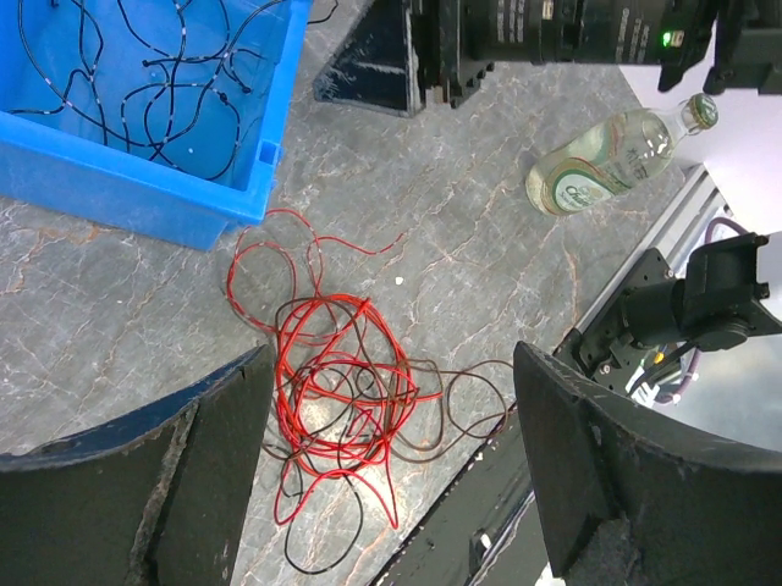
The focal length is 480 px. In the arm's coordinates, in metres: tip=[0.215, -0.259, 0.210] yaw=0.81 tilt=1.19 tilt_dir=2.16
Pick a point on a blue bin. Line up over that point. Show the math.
Blue bin: at (58, 165)
Where the gripper would land: (256, 394)
Gap right in the image ~ -0.113 m
Gap up in the image ~ 0.093 m
Image right, in the arm's axes = (cos(yaw), sin(yaw)) = (cos(0.81), sin(0.81)) = (0.689, 0.724)
Image up, in the arm's axes = (-sin(yaw), cos(yaw)) = (-0.724, 0.689)
Move = gap right * image right + gap up * image up = -0.113 * (0.689, 0.724) + 0.093 * (-0.724, 0.689) = (-0.145, -0.018) m
Target = tip + move = (0.215, -0.259) + (-0.145, -0.018) = (0.070, -0.277) m
Length of the move = sqrt((-0.145)**2 + (-0.018)**2) = 0.146 m
Lined up before the move (within 0.02 m)? 0.146 >= 0.02, so no
